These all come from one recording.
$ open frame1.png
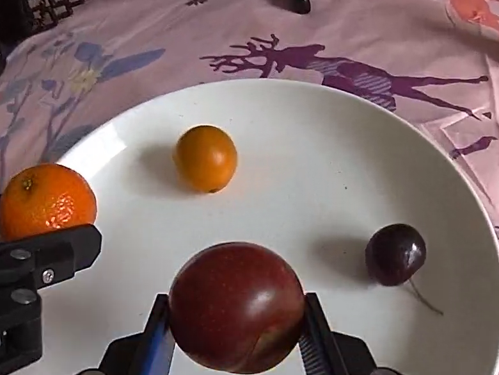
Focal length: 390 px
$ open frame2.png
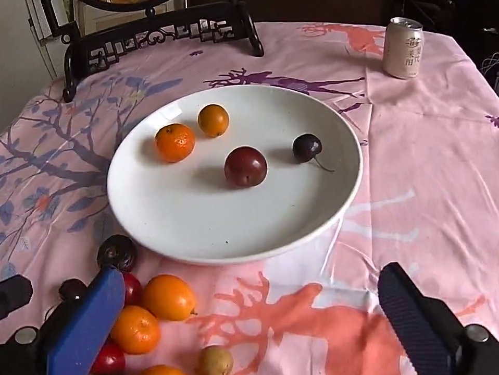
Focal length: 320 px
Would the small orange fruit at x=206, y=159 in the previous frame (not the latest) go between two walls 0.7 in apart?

no

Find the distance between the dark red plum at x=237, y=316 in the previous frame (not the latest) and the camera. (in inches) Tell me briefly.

3.8 in from the camera.

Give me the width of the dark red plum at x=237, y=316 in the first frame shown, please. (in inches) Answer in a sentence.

I'd estimate 1.5 in.

